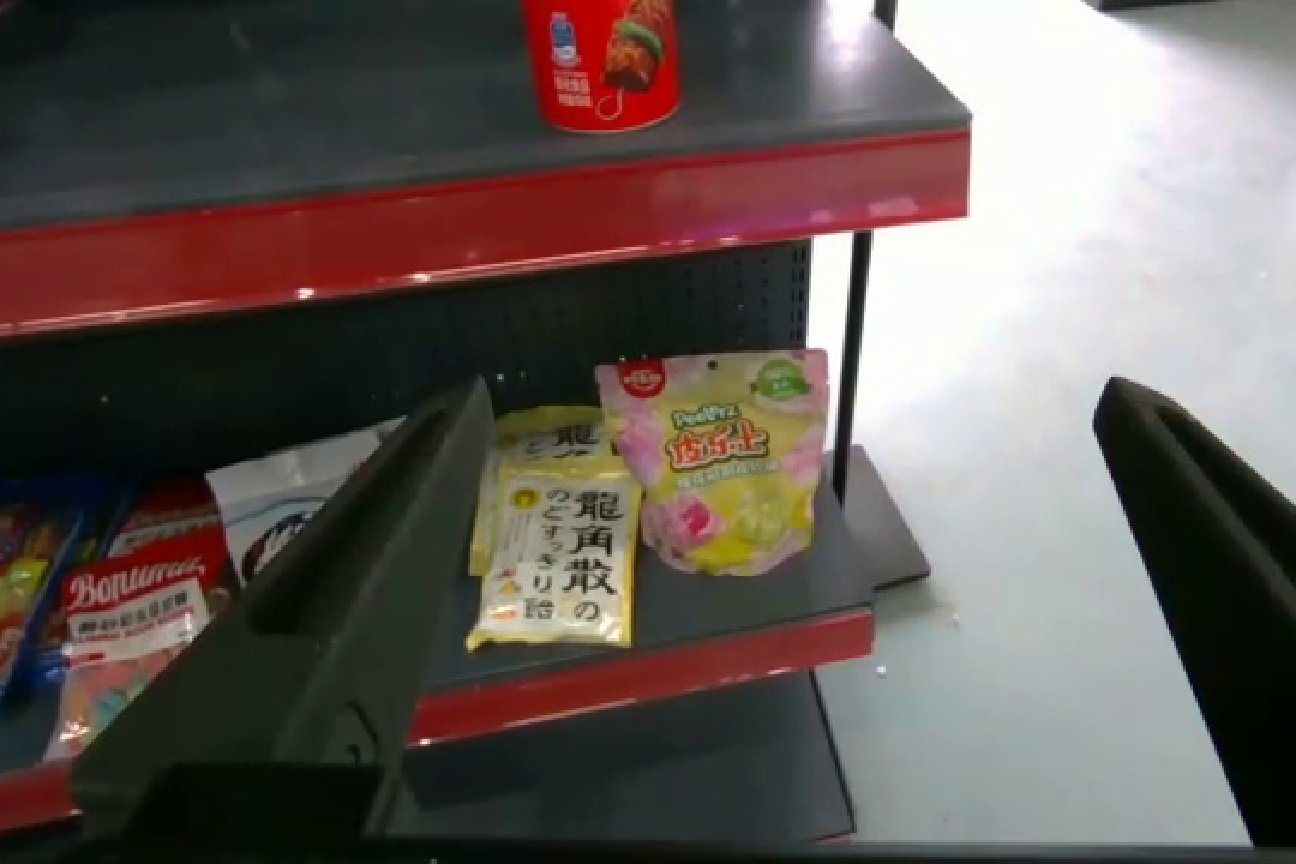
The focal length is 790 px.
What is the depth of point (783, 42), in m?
0.422
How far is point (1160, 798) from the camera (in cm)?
113.8
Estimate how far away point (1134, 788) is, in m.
1.144
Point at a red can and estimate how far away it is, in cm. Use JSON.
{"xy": [601, 39], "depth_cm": 31.7}
